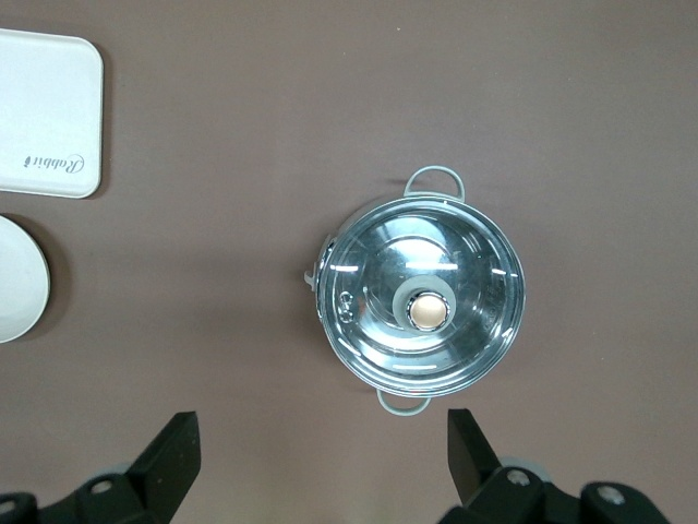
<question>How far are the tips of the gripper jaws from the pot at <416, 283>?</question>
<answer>308 mm away.</answer>
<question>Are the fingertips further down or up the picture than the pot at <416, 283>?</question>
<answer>The fingertips are further down in the picture.</answer>
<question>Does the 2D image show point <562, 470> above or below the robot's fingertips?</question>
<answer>Point <562, 470> appears below the robot's fingertips in the 2D image.</answer>
